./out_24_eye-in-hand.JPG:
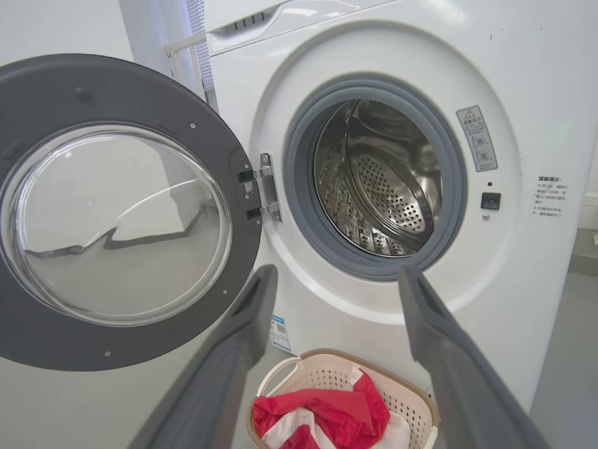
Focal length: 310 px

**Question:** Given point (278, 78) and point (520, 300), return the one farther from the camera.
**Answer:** Point (278, 78)

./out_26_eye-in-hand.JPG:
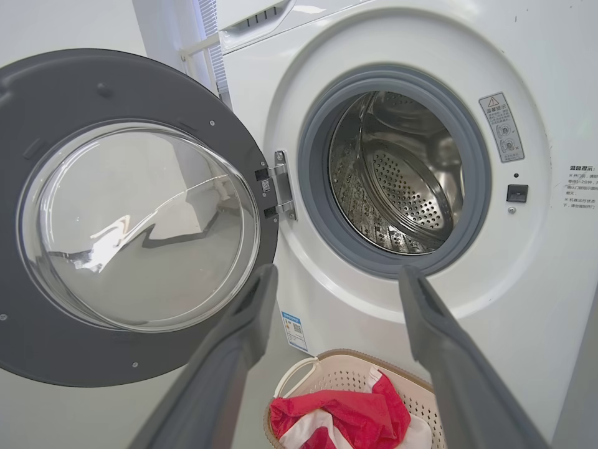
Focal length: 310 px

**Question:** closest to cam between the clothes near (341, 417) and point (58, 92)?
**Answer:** Point (58, 92)

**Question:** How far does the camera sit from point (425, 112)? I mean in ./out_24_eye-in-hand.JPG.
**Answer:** About 14.3 inches

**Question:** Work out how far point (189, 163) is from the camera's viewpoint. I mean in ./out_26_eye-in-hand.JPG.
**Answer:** About 18.1 inches

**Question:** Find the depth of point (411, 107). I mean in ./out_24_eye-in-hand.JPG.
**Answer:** About 14.5 inches

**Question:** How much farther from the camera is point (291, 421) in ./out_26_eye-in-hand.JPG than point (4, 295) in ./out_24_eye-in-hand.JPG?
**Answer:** 3.4 inches

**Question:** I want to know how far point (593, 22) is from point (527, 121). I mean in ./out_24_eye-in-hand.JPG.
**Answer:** About 3.7 inches

